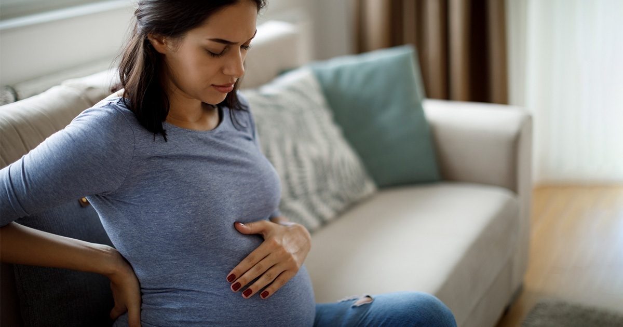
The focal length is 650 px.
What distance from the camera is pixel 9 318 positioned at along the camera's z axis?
3.93 feet

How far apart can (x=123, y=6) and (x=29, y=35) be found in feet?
1.36

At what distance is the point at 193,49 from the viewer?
3.70 ft

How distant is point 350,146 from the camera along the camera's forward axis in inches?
87.4

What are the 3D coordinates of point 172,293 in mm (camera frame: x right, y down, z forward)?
(-254, 236, 1181)

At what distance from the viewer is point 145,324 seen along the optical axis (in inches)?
47.3

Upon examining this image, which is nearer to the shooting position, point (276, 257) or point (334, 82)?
point (276, 257)

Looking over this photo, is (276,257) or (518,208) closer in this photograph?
(276,257)

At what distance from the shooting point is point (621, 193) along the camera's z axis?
301 centimetres

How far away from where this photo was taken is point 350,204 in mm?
2074

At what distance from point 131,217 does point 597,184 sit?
264cm

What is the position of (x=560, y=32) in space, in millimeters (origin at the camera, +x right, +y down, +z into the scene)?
(1157, -607, 3012)

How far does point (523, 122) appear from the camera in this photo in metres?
2.15

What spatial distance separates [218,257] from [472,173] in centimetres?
127

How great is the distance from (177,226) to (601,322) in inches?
57.6

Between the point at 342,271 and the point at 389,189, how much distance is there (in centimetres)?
64

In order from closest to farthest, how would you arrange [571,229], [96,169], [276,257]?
[96,169]
[276,257]
[571,229]

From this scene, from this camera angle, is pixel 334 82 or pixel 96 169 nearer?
pixel 96 169

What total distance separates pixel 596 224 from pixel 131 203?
7.27ft

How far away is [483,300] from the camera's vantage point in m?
1.82

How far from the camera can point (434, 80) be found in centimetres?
317

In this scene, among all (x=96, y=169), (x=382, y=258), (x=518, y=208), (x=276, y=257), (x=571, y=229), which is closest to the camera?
(x=96, y=169)

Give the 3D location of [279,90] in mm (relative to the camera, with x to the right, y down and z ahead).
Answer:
(-99, -226, 2008)
